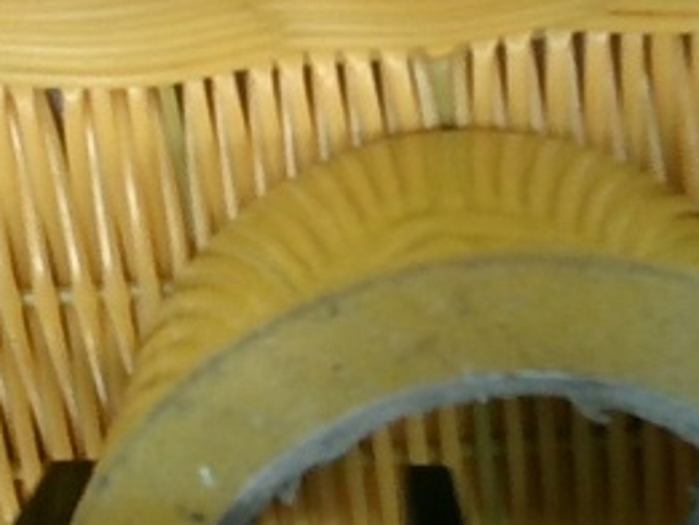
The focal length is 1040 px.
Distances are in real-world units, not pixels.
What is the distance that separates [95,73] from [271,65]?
2.6 centimetres

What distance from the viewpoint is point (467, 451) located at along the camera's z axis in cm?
17.8

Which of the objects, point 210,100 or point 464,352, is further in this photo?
point 210,100

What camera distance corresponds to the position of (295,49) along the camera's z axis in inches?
5.90

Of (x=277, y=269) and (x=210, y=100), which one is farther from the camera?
(x=210, y=100)

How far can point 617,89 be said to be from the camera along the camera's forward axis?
0.514ft

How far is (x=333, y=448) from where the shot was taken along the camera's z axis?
0.12 meters

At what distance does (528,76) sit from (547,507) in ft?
0.24

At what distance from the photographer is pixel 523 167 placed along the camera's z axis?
0.14 m

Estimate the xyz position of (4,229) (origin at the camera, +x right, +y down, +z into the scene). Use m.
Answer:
(-0.054, -0.005, 0.161)

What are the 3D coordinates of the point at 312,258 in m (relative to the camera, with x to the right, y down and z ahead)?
(-0.005, -0.001, 0.124)

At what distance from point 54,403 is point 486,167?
8.3 cm

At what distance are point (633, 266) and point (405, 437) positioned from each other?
0.243 feet

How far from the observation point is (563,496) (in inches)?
7.14

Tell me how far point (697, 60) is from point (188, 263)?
8.3 centimetres

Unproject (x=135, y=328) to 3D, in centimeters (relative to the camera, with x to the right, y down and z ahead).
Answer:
(-3.5, 1.0, 16.8)

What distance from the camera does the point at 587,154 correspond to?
0.502 ft

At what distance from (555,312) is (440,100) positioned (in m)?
0.05

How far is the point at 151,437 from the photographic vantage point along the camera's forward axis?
0.12 m

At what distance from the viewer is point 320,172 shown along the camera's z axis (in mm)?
154
